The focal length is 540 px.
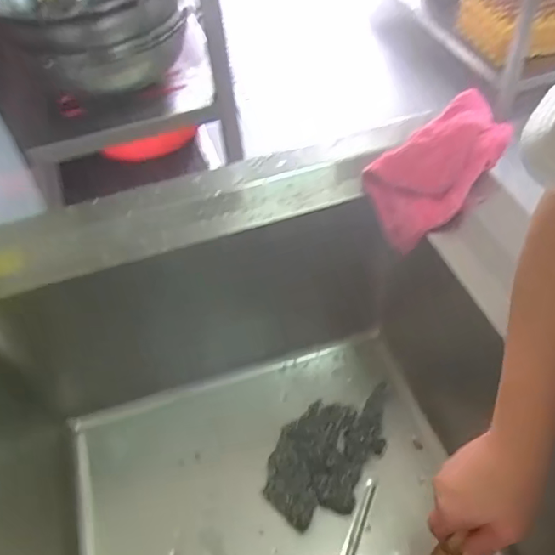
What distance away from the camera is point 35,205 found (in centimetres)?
108.9

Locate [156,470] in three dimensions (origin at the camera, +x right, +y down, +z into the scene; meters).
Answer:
(-0.164, 0.264, 0.719)

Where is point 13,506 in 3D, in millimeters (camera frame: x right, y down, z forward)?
(-354, 308, 702)

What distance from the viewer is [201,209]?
0.655 m

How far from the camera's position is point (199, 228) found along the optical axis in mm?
645

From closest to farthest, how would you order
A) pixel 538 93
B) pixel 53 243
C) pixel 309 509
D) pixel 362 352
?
pixel 53 243 < pixel 309 509 < pixel 362 352 < pixel 538 93

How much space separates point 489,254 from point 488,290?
0.145 feet

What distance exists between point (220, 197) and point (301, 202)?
96 millimetres

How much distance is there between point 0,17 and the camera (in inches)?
41.73

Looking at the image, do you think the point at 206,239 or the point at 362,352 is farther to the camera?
the point at 362,352

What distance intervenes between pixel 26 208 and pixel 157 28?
42.4 centimetres

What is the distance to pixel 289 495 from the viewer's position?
660 mm

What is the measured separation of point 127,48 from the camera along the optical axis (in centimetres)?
103.6

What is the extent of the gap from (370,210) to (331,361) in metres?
0.262

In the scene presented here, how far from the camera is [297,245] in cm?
68.5

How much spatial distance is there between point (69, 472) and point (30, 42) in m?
0.745

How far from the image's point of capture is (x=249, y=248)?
2.174ft

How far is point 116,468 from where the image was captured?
0.717 meters

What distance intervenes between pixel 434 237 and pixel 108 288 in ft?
1.242

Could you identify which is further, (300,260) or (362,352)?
(362,352)

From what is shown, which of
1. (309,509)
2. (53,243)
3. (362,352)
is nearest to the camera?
(53,243)

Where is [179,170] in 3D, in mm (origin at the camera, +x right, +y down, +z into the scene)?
(-298, -321, 1705)

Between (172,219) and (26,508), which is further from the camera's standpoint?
(26,508)
